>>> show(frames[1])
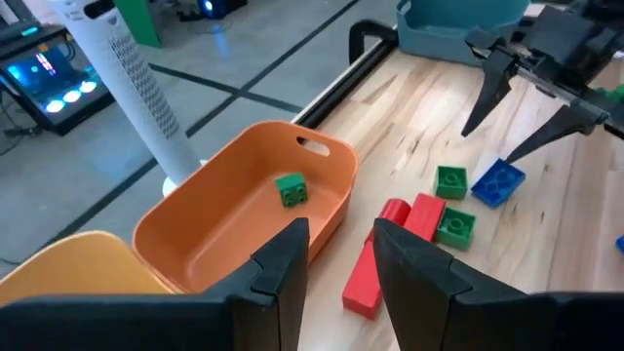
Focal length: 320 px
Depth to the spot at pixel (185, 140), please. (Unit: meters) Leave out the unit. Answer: 1.49
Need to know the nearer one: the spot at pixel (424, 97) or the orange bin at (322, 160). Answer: orange bin at (322, 160)
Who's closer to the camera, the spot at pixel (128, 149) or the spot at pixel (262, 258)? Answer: spot at pixel (262, 258)
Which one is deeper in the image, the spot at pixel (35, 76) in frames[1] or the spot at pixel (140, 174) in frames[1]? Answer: spot at pixel (35, 76) in frames[1]
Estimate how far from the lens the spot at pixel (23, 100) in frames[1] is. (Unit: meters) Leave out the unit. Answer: 2.06
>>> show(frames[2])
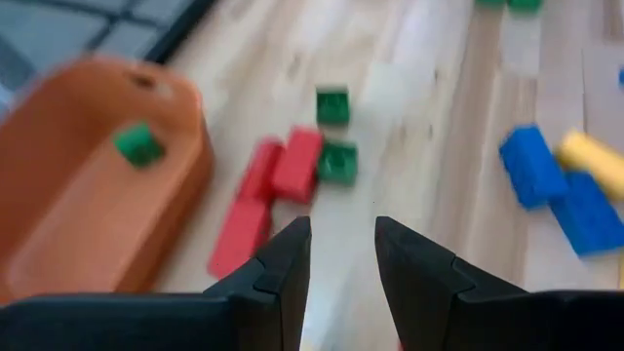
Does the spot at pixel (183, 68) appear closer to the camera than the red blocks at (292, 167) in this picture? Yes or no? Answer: no
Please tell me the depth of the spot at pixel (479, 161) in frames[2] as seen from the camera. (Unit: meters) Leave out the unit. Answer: 0.29
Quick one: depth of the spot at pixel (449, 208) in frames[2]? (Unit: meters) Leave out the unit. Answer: 0.27
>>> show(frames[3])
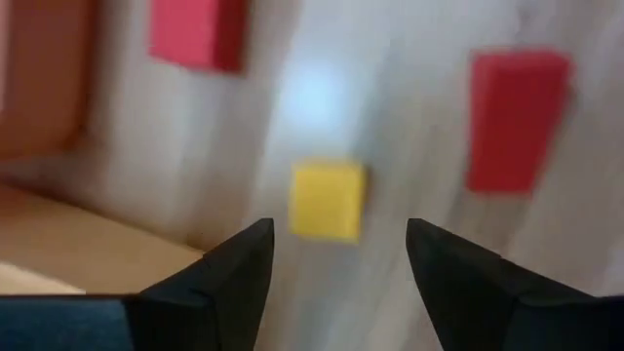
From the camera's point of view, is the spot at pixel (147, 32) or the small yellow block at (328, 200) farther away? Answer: spot at pixel (147, 32)
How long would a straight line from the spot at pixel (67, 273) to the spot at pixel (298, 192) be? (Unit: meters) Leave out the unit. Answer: 0.09
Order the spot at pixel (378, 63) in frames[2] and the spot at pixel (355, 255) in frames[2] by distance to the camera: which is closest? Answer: spot at pixel (355, 255) in frames[2]
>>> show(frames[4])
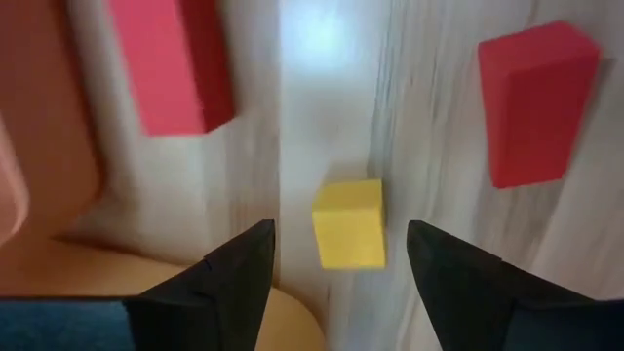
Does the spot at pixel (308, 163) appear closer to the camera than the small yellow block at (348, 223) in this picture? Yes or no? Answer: no
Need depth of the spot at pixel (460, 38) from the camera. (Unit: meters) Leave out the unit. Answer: 0.12
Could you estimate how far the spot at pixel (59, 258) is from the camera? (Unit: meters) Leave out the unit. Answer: 0.18
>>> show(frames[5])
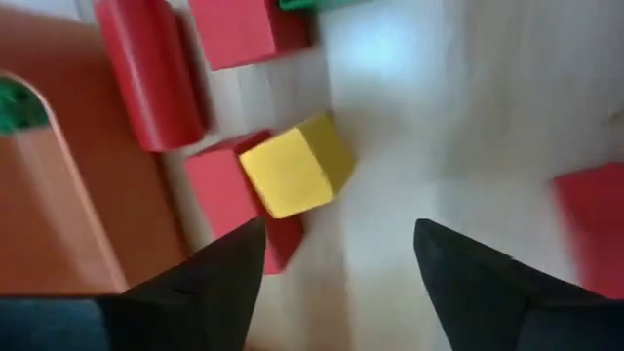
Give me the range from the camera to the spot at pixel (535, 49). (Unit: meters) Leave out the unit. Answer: 0.10
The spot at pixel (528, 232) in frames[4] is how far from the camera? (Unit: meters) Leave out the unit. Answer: 0.16
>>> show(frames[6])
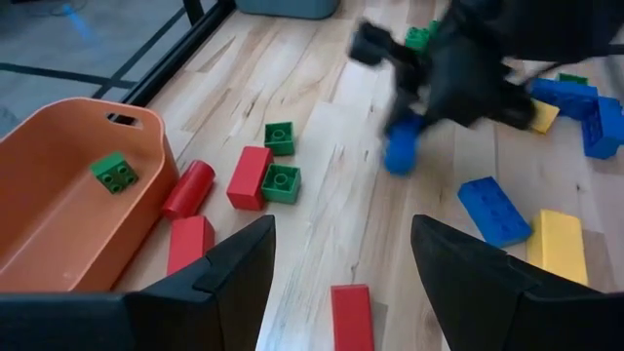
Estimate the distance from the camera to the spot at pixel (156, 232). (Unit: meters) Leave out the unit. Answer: 0.31
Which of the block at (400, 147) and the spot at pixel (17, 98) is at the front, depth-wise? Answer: block at (400, 147)
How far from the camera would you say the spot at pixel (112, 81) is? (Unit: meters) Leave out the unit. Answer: 2.01
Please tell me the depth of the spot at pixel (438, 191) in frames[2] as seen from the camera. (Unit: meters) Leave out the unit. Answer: 0.28
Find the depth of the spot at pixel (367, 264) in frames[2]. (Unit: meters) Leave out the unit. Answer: 0.25
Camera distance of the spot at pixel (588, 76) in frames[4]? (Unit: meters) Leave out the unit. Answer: 0.10
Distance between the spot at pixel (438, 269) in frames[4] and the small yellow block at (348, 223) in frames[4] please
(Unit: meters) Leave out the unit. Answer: 0.05
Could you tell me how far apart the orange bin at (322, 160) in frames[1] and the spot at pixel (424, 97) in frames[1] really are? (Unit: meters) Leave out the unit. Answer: 0.24
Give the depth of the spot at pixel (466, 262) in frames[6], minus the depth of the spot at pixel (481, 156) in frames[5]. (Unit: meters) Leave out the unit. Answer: -0.05
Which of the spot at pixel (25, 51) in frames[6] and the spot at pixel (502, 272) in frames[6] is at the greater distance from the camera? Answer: spot at pixel (25, 51) in frames[6]
